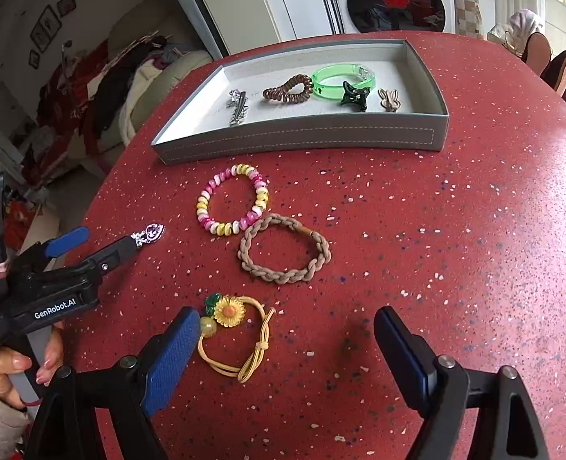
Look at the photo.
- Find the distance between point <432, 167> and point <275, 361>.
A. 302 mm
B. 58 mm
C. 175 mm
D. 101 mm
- C.
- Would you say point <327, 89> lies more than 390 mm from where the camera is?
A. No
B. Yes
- A.
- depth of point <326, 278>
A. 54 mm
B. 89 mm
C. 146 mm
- C.
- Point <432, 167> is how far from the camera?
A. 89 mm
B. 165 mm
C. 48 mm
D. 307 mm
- B.
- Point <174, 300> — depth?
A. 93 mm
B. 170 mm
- B.
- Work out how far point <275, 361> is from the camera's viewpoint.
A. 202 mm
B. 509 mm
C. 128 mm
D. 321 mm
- C.
